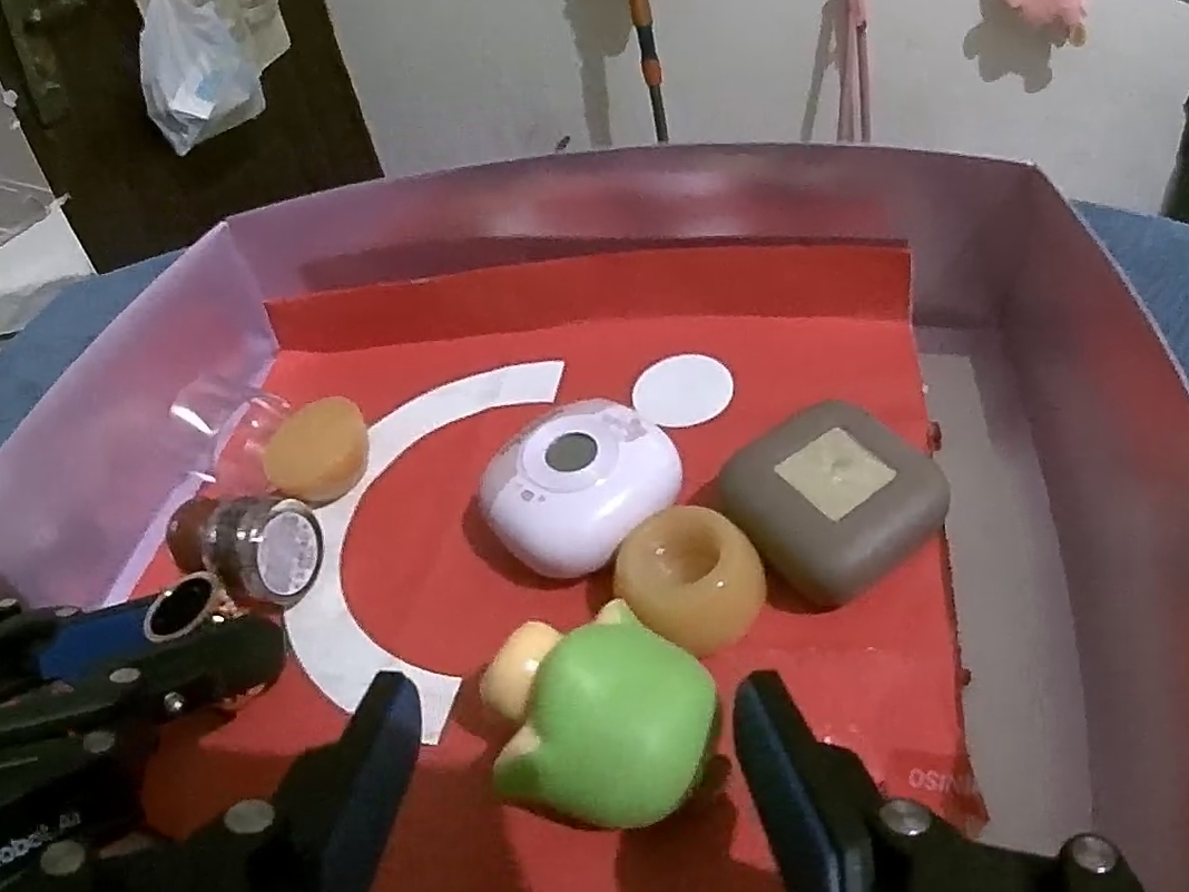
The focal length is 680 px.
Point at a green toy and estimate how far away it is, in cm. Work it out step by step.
Pixel: (612, 711)
Opposite edges: (518, 730), (717, 702)
Span in the image = √((717 − 518)² + (730 − 702)²) = 201 px
Physical span ≈ 3.7 cm
Depth = focal length × physical span / span in the image = 680 × 3.7 / 201 = 12.5 cm
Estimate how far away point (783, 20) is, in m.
0.970
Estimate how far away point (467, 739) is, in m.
0.152
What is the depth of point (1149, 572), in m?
0.101
